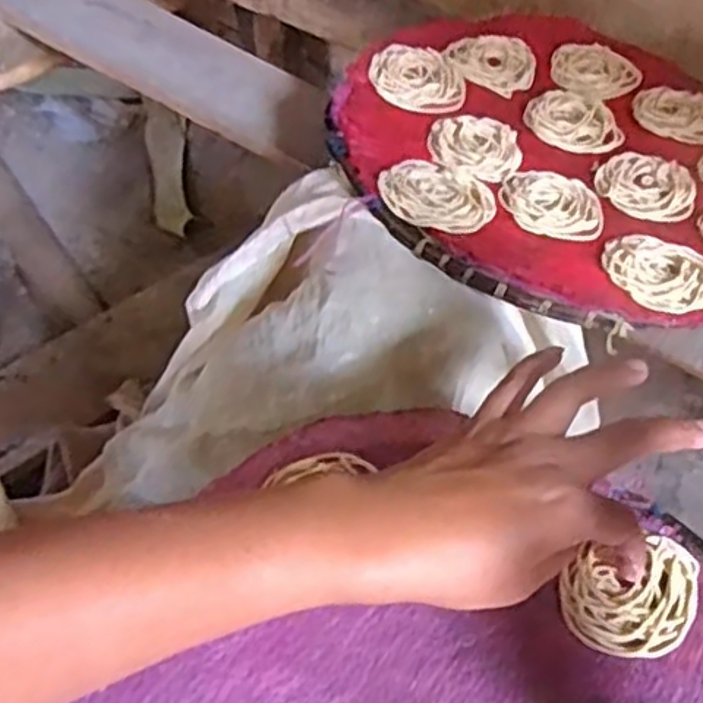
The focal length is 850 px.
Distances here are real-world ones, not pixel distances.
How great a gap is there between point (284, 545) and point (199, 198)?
3.116 ft

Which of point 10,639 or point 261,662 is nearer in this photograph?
point 10,639

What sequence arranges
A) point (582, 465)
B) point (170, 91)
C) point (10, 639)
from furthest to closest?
point (170, 91) → point (582, 465) → point (10, 639)

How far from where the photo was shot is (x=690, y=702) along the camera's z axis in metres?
0.367

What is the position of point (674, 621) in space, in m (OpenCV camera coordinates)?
(0.156, 0.131, 0.390)

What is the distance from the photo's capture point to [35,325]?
3.528 feet

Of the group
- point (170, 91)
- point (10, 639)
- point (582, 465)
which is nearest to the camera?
point (10, 639)

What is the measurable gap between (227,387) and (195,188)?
68.1 centimetres

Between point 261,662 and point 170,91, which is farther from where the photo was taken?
point 170,91

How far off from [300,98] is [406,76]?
132 mm

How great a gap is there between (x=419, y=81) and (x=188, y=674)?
1.462ft

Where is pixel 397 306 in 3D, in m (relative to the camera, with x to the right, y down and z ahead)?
(0.030, -0.025, 0.508)

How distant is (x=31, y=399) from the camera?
921 mm

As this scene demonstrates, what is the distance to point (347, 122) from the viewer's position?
589 millimetres

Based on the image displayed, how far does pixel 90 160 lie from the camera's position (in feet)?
4.255

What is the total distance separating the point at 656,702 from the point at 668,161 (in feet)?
1.261

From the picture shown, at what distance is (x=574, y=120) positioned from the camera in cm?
63.3

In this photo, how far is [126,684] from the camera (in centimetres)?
37.1

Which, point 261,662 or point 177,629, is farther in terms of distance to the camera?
point 261,662

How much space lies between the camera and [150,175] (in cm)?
125.2

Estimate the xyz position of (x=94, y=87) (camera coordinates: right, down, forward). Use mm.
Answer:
(-389, -406, 1415)

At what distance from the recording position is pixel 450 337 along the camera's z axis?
1.654 ft

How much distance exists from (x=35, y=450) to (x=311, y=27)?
48.1 cm
